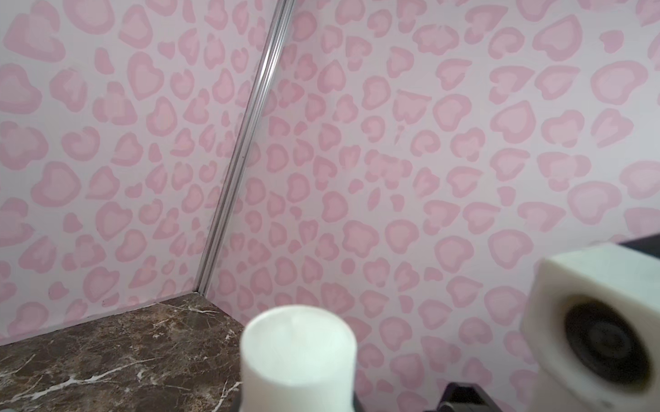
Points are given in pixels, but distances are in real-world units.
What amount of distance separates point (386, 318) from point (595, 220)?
1.363 ft

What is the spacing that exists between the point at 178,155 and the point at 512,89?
701 millimetres

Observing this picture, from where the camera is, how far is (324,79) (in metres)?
0.781

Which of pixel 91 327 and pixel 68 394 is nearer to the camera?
pixel 68 394

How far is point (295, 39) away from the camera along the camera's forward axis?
31.94 inches

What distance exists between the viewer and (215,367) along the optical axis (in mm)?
565

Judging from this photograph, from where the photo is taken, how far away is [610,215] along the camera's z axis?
599 mm

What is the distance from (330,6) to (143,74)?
0.478m

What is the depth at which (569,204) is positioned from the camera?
0.617 meters

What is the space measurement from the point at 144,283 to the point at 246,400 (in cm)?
75.5

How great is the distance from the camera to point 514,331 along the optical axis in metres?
0.625

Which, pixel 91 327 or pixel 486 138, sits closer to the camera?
pixel 91 327

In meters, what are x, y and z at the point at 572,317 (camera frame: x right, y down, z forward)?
(0.064, 0.028, 0.088)

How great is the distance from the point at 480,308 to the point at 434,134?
0.350 metres

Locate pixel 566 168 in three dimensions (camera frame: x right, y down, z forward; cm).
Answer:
(42.8, -6.0, 62.2)

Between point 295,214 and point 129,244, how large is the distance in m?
0.389

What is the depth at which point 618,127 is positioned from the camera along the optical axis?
1.981ft

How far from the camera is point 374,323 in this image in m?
0.710

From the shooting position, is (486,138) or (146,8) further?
(486,138)

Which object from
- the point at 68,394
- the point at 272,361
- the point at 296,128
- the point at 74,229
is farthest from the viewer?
the point at 296,128

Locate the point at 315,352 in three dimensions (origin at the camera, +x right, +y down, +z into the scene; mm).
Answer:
(-3, 28, 60)

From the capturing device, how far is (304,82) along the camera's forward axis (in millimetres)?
797

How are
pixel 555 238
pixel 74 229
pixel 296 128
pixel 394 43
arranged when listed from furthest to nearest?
pixel 296 128 > pixel 394 43 > pixel 555 238 > pixel 74 229
